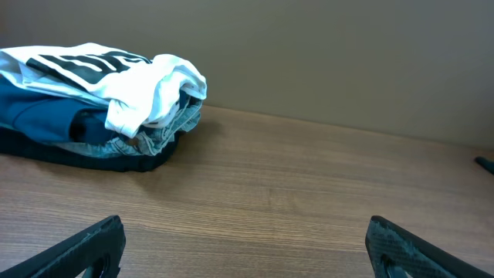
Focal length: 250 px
Q: In the direction the gripper is pointing, how far off is the black garment located at 18,146, in centimeters? Roughly is fine. Format: JSON
A: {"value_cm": 23}
Q: sideways move needed to align with the cloth located at 54,119, in centimeters? Roughly is fine. Format: JSON Positive means right.
A: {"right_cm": -23}
Q: Estimate the left/right move needed to align the gripper with the black garment located at 18,146. (in centimeters) Roughly is fine. Format: JSON Count right as positive.
A: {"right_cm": -31}
Q: How far away along the pointing direction is the cloth located at 54,119 from the gripper fingertips, in centimeters? Roughly is fine. Format: JSON
A: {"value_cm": 20}
